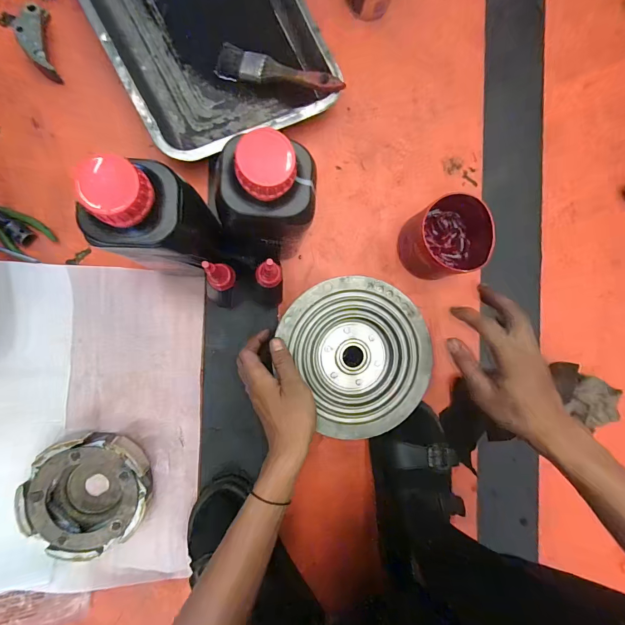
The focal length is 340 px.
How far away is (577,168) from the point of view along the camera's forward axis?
1.748ft

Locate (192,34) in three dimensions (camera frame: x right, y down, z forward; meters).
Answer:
(-0.165, -0.384, 0.463)

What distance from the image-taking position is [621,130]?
0.540 m

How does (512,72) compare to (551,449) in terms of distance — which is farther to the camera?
(512,72)

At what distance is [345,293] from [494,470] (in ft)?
1.267

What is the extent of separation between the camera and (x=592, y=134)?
0.531 meters

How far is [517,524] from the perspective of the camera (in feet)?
1.663

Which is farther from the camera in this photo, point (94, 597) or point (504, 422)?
point (94, 597)

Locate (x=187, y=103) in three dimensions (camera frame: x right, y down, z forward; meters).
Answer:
(-0.167, -0.281, 0.450)

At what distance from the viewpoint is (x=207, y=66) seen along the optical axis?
0.463m

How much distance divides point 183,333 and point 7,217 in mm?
245

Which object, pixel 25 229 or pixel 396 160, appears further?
pixel 396 160

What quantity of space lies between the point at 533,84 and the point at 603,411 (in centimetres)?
51.6

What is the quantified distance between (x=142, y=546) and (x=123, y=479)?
0.343 ft

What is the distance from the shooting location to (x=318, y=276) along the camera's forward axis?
47.3 centimetres

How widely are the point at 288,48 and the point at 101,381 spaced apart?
1.717 feet

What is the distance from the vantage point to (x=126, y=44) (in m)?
0.437

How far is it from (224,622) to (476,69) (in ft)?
2.415

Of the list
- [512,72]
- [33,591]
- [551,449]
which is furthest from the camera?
[512,72]

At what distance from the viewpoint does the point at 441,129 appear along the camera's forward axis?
506 mm

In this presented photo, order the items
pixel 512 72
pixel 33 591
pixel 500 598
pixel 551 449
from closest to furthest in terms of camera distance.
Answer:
pixel 551 449 < pixel 500 598 < pixel 33 591 < pixel 512 72

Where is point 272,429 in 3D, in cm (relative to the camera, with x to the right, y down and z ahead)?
(-3.9, 11.4, 32.6)

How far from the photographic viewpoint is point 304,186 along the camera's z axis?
0.270 metres
